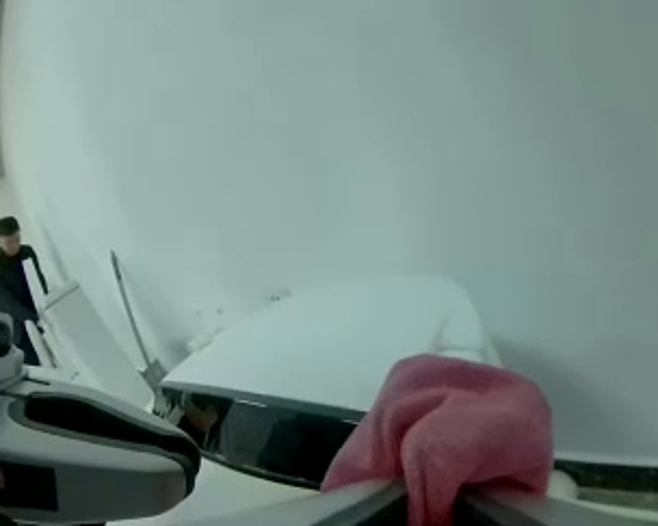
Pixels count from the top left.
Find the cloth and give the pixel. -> (449, 418)
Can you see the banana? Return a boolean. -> False
